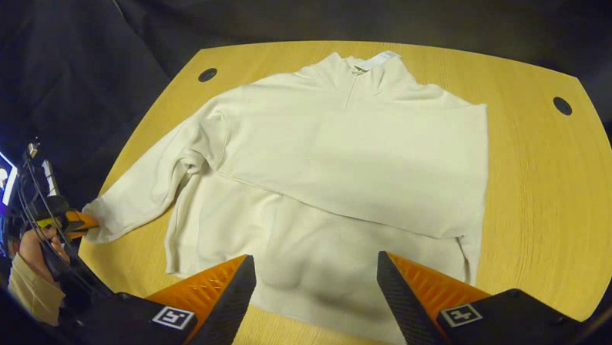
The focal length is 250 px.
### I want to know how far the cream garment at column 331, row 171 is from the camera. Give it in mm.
Maybe 346 mm.

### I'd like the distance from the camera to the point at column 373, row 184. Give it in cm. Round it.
It's about 32 cm away.

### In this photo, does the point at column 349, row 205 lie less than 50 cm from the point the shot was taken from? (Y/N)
Y

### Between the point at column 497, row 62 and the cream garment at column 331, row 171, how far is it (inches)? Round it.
They're about 19 in apart.

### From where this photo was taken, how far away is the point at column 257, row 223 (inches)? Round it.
Estimated at 13 in.

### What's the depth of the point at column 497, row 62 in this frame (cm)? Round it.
About 39 cm from the camera.

